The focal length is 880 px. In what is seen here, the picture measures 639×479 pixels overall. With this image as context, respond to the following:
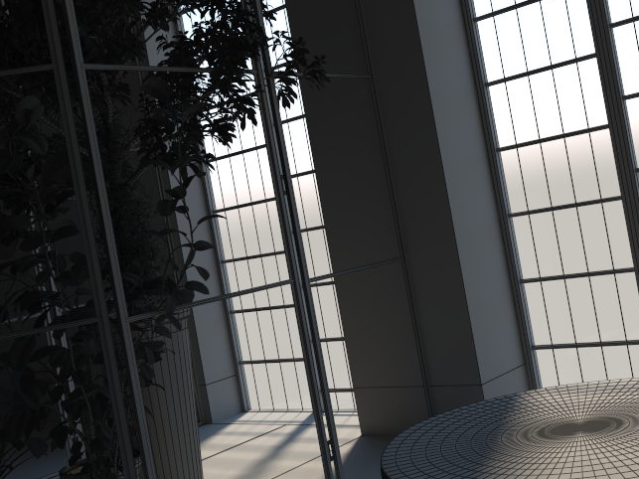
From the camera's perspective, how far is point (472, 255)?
17.3 feet

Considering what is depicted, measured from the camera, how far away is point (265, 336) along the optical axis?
7.13 metres

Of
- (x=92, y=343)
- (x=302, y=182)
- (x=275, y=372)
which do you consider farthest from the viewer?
(x=92, y=343)

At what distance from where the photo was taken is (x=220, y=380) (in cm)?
724

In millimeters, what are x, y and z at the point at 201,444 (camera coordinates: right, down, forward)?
(-849, 1476, 6426)

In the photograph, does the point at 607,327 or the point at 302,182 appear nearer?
the point at 607,327

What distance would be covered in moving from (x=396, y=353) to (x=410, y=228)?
81 cm

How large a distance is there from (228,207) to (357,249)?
1896 mm

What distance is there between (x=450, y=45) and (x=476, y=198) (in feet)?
3.14

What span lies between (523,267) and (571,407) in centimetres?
163

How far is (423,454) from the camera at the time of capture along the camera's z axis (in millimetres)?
3699

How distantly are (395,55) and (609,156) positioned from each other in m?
1.40

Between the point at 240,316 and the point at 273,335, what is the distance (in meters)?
0.38

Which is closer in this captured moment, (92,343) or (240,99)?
(240,99)

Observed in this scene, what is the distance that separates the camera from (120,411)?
381cm

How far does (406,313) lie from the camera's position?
17.9 ft

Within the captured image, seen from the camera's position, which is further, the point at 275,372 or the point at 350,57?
the point at 275,372

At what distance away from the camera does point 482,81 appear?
550cm

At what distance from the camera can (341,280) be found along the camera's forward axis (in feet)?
18.9

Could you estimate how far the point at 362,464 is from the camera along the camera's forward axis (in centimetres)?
510

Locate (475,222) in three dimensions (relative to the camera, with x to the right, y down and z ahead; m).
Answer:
(0.95, -0.11, 5.33)

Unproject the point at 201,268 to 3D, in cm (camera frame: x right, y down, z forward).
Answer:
(-53, 13, 399)

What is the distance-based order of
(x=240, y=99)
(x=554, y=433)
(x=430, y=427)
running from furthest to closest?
(x=240, y=99), (x=430, y=427), (x=554, y=433)
